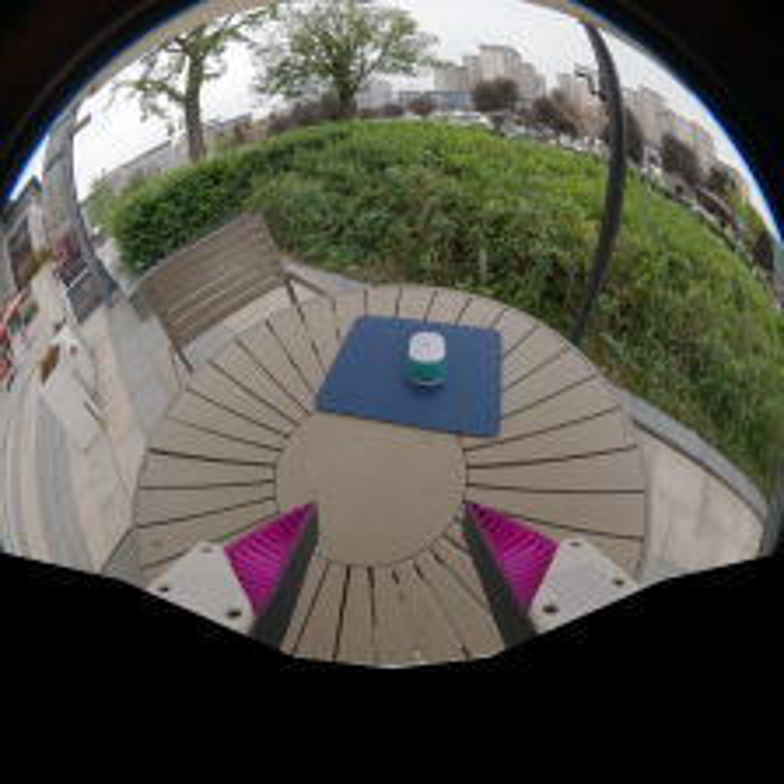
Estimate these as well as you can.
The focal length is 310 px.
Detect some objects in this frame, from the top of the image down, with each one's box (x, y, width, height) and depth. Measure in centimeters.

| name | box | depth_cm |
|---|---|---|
| brown slatted chair | [140, 214, 186, 160] | 83.5 |
| blue placemat | [315, 315, 185, 123] | 46.0 |
| teal and white cup | [406, 332, 42, 53] | 41.5 |

